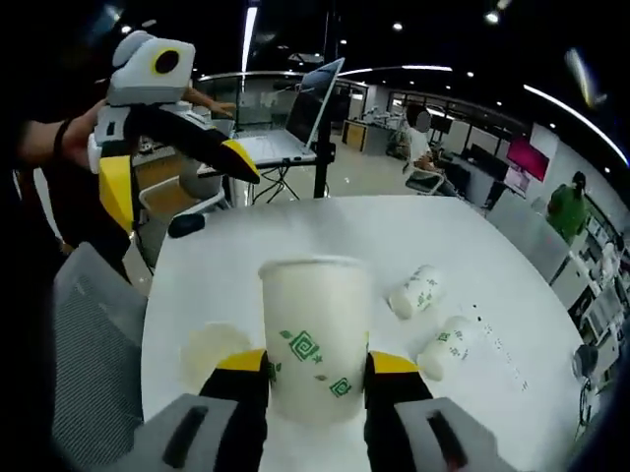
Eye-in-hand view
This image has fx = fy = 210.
Which of the table at (x=394, y=226) and the cup at (x=313, y=330) is at the front, depth-wise? cup
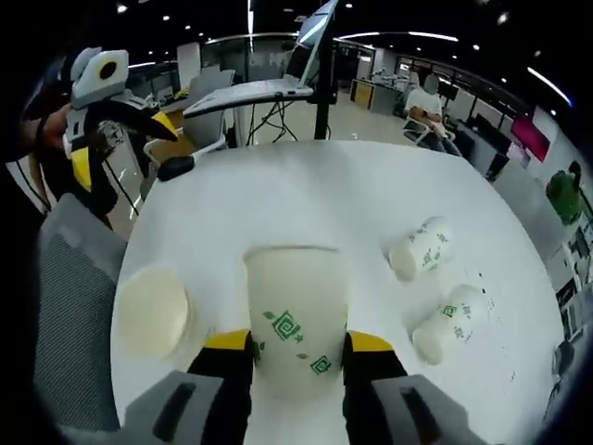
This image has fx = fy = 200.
Which of the upright cup at (x=151, y=311) and the desk at (x=306, y=199) is at the front, depth-wise? upright cup
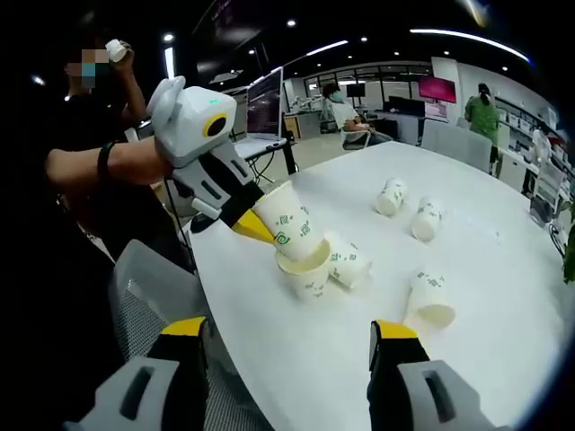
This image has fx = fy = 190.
Which of the point at (x=405, y=329) and the upright cup at (x=307, y=277) is at the front, depth-wise? point at (x=405, y=329)
